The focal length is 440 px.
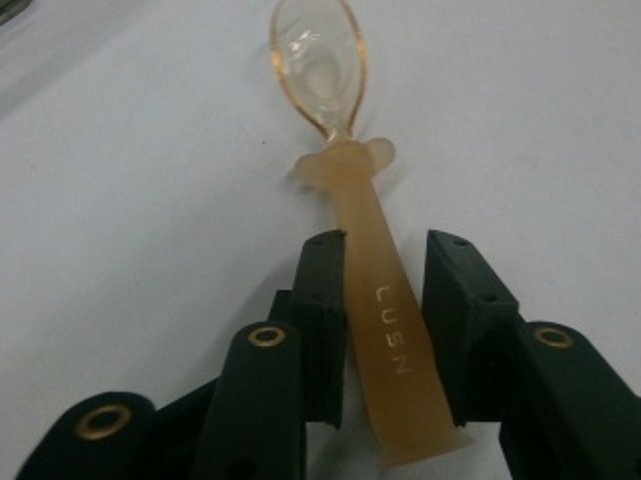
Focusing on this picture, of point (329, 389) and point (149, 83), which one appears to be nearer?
point (329, 389)

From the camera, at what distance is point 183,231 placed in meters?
0.120

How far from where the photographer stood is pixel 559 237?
0.385 ft

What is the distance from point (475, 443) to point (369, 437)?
0.023m

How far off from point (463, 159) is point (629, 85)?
0.066 metres

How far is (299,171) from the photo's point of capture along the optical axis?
115 millimetres

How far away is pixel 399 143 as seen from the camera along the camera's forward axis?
0.425 ft

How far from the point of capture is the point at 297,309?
73 millimetres

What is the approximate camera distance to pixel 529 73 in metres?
0.139

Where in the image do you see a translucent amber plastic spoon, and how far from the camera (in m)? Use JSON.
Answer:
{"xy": [369, 271], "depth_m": 0.088}

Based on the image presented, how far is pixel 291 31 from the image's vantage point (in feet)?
0.481

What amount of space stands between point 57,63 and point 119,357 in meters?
0.098

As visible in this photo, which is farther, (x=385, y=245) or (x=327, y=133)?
(x=327, y=133)

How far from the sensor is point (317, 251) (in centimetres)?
8.9

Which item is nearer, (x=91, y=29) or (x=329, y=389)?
(x=329, y=389)

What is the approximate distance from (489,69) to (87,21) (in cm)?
13.5

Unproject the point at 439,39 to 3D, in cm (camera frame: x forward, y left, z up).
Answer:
(14.5, -4.1, 6.8)

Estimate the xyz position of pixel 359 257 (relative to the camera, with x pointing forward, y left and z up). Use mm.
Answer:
(90, -8, -4)
